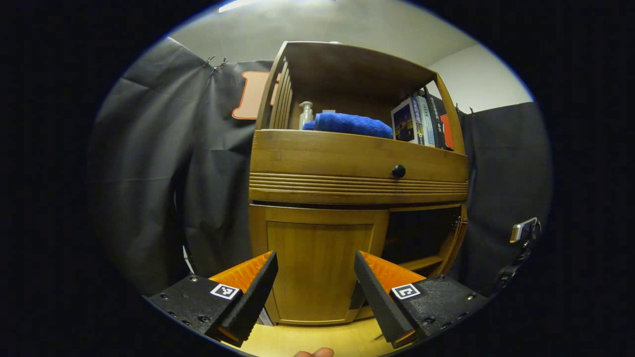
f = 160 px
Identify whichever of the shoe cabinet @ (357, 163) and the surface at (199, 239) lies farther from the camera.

the surface at (199, 239)

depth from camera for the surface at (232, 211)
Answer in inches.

23.1 in

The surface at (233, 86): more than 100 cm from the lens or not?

no

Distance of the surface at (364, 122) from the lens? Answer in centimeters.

31.5 cm

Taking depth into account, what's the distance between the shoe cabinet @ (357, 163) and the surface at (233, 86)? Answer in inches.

30.3 in

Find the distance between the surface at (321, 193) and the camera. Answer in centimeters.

27.5 cm

